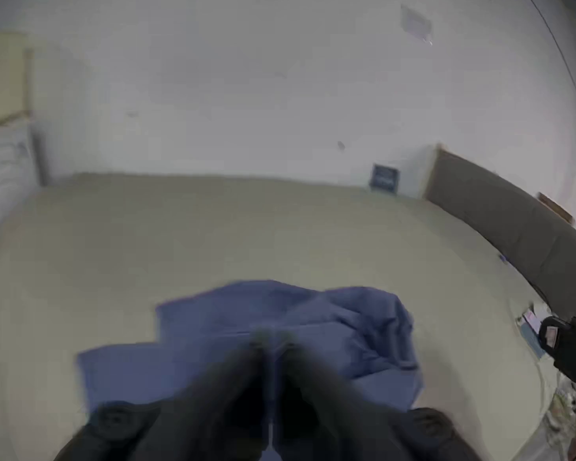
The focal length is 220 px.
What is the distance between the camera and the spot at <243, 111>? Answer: 84.0 centimeters.
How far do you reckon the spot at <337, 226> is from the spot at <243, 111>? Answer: 61.8 centimeters.
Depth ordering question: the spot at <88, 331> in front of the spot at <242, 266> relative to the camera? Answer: Yep.
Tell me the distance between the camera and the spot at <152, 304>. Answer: 30.2 centimeters.
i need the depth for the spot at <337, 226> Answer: 64.7 centimeters.
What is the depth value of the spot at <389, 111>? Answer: 95.0 centimeters.
